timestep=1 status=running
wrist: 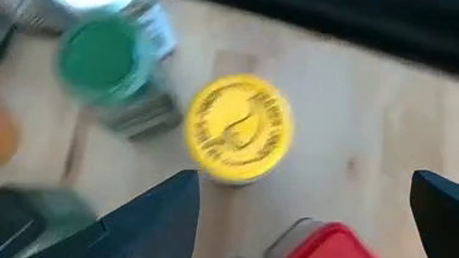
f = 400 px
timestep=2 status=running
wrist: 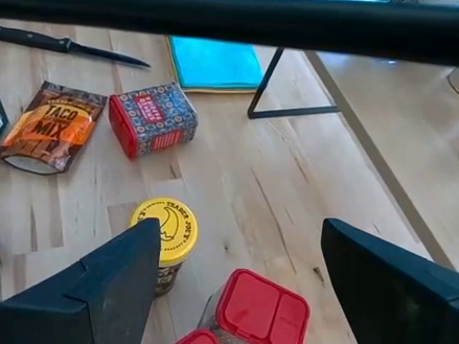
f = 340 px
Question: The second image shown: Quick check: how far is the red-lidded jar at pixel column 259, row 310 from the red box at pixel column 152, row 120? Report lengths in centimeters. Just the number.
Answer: 22

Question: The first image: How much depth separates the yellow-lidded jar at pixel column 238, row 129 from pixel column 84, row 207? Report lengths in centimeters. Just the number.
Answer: 9

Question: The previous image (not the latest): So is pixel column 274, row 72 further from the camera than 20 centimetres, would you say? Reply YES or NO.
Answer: YES.

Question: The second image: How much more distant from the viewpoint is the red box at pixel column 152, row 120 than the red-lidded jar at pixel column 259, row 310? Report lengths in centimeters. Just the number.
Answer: 12

